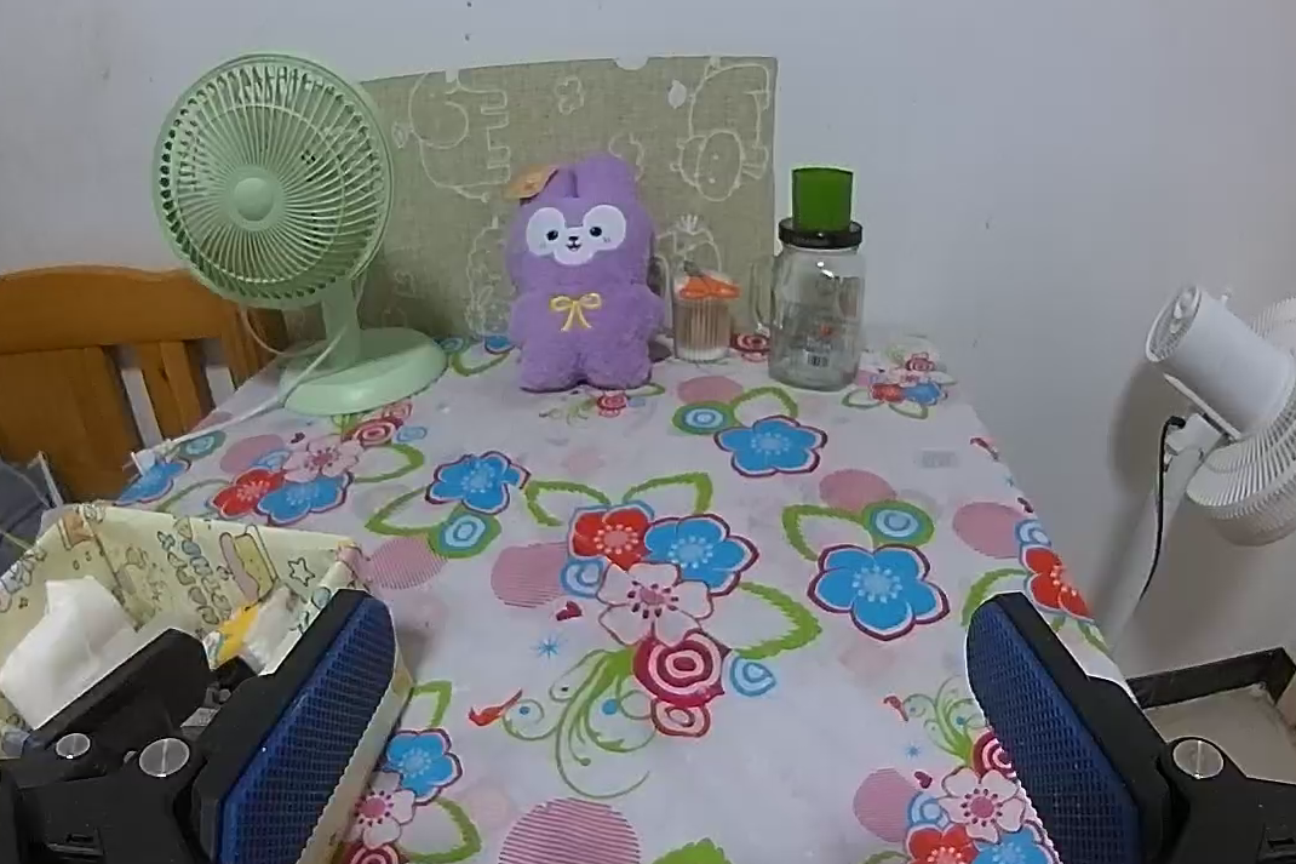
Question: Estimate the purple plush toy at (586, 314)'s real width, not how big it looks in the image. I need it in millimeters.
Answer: 128

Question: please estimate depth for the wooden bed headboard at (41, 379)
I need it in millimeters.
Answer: 794

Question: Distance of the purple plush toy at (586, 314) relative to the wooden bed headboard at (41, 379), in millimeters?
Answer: 863

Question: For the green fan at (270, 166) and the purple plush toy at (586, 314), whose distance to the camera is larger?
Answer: purple plush toy

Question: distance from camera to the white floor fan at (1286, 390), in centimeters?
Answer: 56.9

